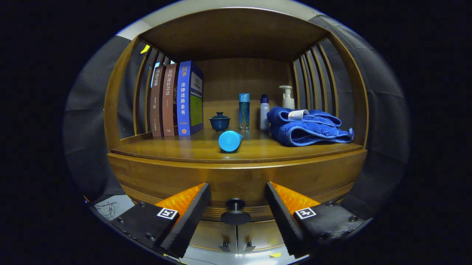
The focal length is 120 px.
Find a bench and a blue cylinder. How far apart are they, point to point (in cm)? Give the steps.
Bench: pixel (191, 149), depth ≈ 19.4 cm
Blue cylinder: pixel (230, 140), depth ≈ 17.4 cm
Offset across the image ≈ 7.0 cm
Depth offset = 19.4 - 17.4 = 2.0 cm
Straight-line distance = √(offset across the image² + depth offset²) = √(7.0² + 2.0²) = 7.3 cm
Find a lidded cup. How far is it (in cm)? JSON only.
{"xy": [219, 122], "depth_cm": 37.7}
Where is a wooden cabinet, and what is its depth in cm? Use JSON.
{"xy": [236, 177], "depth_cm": 13.6}
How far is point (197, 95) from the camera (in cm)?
38.8
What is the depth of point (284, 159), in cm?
14.7
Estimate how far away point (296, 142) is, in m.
0.19
